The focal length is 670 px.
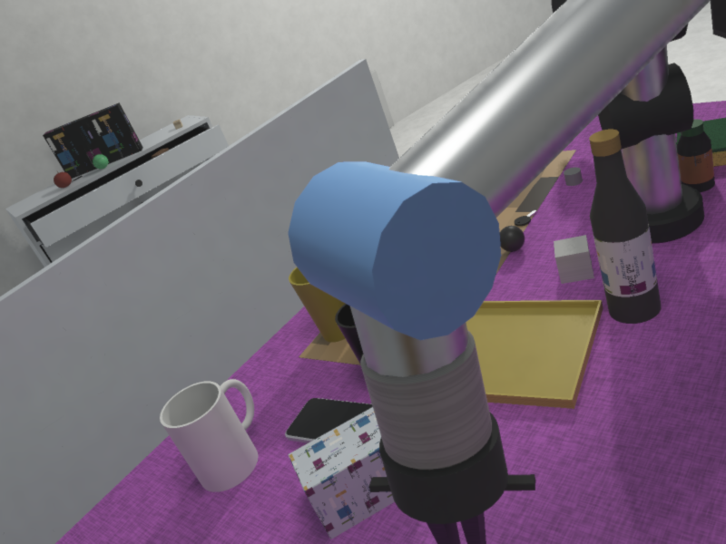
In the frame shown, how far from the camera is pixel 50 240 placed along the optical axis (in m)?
2.423

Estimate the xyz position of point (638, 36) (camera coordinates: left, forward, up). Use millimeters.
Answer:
(-166, 407, 142)

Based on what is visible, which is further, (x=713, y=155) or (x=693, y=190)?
(x=713, y=155)

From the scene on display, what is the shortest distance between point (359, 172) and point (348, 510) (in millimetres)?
416

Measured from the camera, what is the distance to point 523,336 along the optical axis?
2.769 ft

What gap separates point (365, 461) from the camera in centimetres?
66.1

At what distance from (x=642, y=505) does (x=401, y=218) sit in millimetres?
420

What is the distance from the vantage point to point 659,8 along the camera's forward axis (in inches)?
16.17

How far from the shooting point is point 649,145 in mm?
870

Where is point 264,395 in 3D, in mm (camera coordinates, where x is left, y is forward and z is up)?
(136, 931, -171)

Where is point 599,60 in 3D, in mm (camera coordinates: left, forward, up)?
(-139, 397, 125)

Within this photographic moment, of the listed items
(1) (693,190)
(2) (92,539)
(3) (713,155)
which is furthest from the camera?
(3) (713,155)

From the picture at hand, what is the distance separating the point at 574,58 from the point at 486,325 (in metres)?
0.533

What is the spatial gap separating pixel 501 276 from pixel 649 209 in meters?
0.219

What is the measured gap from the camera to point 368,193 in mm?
355

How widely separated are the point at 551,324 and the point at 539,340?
0.108 feet

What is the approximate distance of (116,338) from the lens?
47.96 inches

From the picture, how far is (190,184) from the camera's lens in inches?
51.59

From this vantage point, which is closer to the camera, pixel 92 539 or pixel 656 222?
pixel 92 539

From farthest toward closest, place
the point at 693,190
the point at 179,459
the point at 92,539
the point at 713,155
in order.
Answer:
1. the point at 713,155
2. the point at 693,190
3. the point at 179,459
4. the point at 92,539

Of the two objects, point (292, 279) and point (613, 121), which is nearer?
point (613, 121)

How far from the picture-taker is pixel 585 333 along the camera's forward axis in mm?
810

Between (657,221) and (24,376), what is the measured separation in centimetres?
99.7
